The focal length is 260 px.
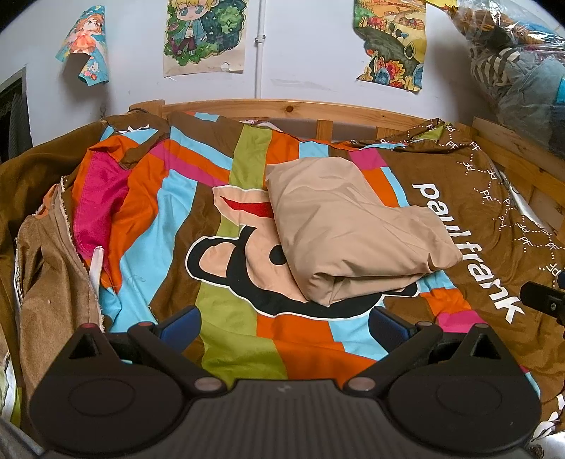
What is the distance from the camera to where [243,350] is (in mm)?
250

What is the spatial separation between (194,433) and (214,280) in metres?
0.309

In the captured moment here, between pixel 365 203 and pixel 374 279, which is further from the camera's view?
pixel 365 203

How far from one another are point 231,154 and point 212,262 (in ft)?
0.965

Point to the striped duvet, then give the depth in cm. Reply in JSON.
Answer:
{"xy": [226, 339], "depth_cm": 25.6}

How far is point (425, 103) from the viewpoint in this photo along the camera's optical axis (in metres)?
0.712

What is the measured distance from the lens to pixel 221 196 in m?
0.487

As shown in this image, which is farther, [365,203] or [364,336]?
[365,203]

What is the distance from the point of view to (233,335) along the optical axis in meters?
0.261

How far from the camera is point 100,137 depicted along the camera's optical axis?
43.8 cm

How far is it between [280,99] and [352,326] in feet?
2.072

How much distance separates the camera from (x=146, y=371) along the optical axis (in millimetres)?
61

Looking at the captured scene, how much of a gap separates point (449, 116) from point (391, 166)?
16.60 inches

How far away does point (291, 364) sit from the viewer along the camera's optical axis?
0.239m

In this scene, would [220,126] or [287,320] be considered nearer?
[287,320]

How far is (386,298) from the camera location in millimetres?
338

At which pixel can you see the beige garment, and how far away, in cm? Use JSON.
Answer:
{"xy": [357, 233], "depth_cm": 31.8}

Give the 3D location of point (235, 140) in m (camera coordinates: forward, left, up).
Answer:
(0.570, 0.113, 0.245)

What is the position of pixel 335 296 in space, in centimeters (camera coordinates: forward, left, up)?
(32.6, -6.4, -6.3)
